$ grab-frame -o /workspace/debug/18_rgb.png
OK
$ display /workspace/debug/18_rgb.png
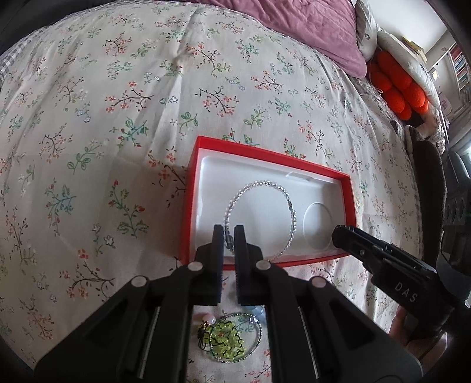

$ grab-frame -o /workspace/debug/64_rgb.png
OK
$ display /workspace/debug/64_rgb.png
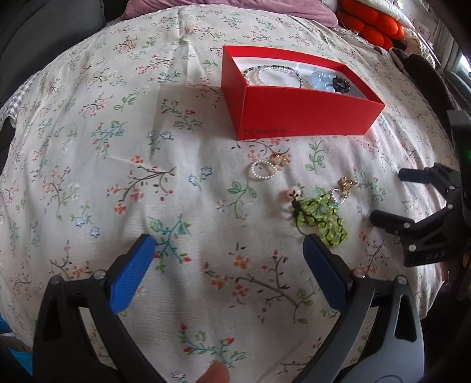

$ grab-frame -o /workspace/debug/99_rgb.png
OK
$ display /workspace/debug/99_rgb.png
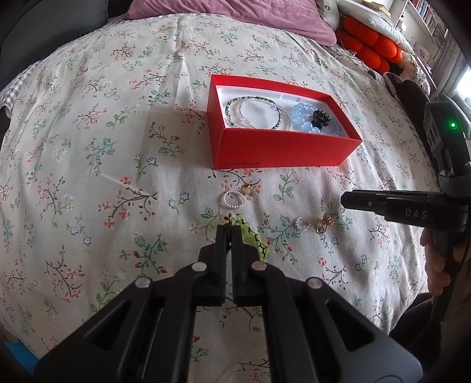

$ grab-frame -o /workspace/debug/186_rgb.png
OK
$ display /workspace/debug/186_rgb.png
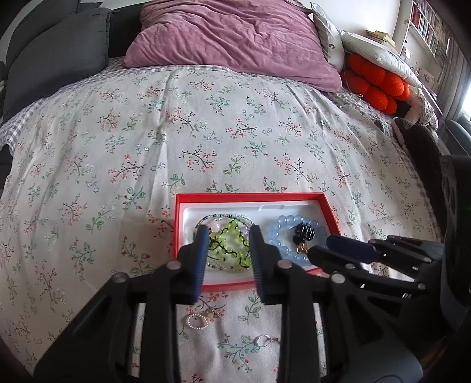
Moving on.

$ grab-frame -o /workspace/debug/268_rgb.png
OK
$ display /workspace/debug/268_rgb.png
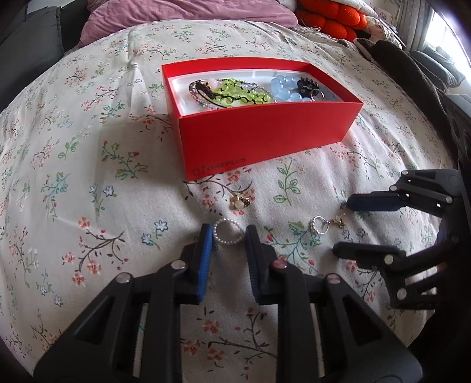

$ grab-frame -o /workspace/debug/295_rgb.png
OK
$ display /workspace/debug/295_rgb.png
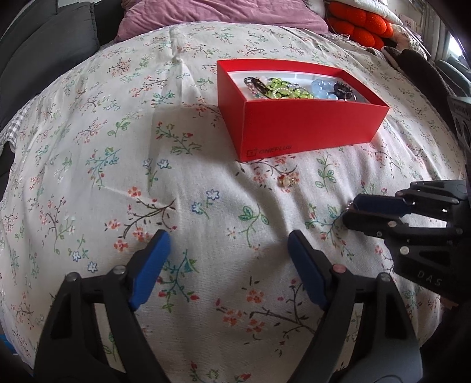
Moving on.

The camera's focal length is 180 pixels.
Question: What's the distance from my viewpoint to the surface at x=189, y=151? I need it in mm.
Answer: Around 152 millimeters

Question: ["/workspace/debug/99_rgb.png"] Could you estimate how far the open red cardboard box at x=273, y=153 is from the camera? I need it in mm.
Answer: Around 175 millimeters

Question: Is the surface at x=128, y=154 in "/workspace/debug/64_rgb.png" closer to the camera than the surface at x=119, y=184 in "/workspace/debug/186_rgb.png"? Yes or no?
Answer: Yes

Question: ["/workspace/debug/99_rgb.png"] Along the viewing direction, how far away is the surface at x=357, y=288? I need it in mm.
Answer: Around 139 millimeters

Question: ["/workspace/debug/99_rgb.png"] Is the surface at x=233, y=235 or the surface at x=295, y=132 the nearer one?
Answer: The surface at x=233, y=235

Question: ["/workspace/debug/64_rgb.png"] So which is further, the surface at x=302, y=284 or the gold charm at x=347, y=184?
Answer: The gold charm at x=347, y=184

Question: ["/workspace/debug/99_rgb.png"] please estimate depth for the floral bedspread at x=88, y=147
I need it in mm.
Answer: Around 164 millimeters

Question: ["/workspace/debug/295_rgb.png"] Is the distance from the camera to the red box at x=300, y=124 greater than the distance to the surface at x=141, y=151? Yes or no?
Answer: No

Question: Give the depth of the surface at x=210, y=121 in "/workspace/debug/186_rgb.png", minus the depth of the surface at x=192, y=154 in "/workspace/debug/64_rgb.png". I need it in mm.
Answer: 172 millimeters

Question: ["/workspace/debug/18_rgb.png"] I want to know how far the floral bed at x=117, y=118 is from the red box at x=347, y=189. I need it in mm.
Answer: Around 275 millimeters

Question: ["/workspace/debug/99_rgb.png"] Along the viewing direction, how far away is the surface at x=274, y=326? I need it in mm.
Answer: Around 46 millimeters

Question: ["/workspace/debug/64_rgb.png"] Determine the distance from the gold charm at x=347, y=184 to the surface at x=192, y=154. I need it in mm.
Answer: Around 151 millimeters

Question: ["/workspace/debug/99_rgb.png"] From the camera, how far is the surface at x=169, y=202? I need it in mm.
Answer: Around 158 millimeters

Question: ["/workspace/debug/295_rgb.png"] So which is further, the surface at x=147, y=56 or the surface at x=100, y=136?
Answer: The surface at x=147, y=56

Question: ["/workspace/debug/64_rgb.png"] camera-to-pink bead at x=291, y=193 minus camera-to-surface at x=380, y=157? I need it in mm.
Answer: Around -24 millimeters

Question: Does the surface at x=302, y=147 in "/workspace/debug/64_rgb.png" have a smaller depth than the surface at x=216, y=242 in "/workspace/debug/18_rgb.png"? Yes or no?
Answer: No

